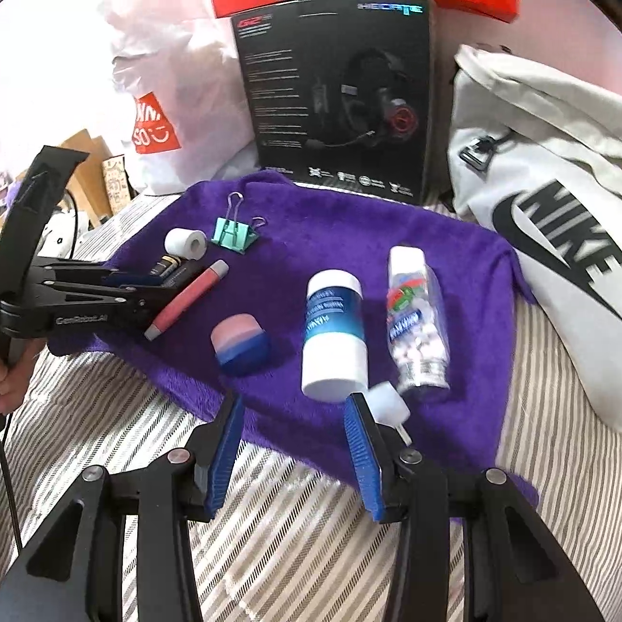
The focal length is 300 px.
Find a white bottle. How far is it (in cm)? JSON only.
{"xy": [334, 361], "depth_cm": 14.6}
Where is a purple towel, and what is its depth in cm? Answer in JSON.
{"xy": [313, 232], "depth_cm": 26.3}
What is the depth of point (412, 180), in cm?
26.5
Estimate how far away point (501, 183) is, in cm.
17.6
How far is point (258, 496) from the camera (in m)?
0.14
